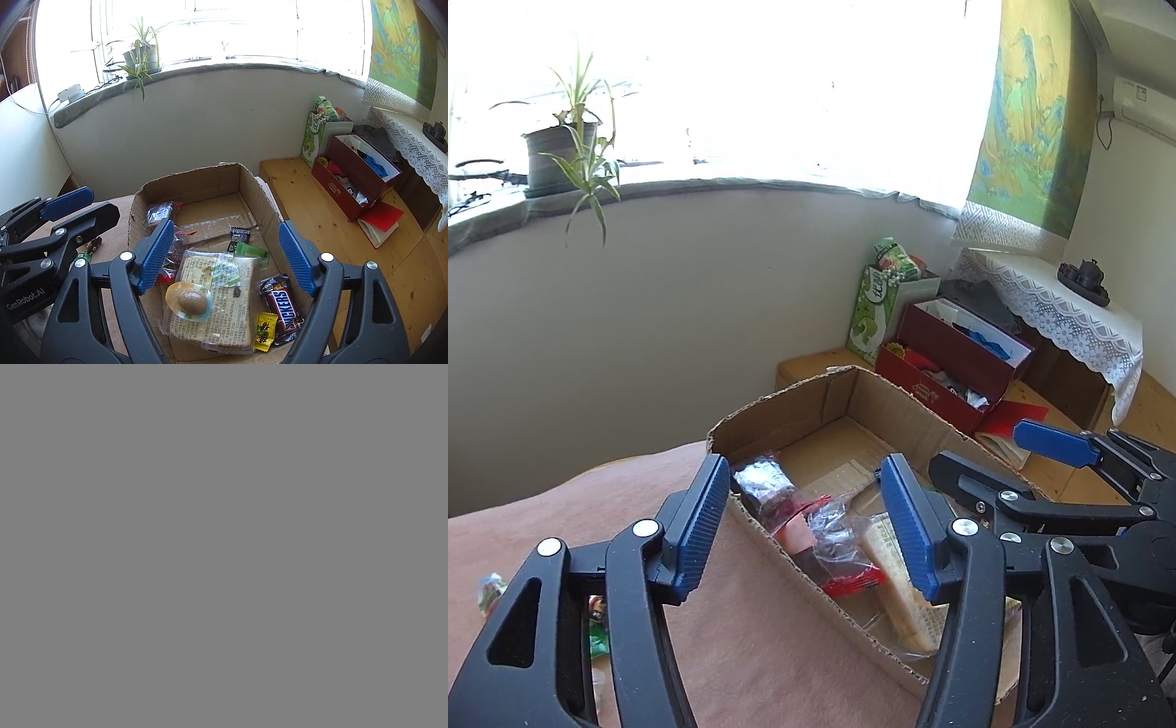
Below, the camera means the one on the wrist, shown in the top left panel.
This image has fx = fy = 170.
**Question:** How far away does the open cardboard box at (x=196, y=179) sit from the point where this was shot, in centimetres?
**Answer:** The range from the camera to the open cardboard box at (x=196, y=179) is 26 centimetres.

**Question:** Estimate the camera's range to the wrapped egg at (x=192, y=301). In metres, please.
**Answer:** The estimated depth of the wrapped egg at (x=192, y=301) from the camera is 0.12 metres.

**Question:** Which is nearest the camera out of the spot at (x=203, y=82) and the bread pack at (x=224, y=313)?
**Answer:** Depth-wise, of the spot at (x=203, y=82) and the bread pack at (x=224, y=313), the nearer is the bread pack at (x=224, y=313).

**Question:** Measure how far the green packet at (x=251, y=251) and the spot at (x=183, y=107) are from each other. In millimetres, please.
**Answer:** The straight-line distance between the green packet at (x=251, y=251) and the spot at (x=183, y=107) is 531 millimetres.

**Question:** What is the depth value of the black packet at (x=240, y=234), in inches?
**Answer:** From where the picture was taken, the black packet at (x=240, y=234) is about 9 inches away.

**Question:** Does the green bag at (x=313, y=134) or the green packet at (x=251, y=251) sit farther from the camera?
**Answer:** From the camera's viewpoint, the farther of the green bag at (x=313, y=134) and the green packet at (x=251, y=251) is the green bag.

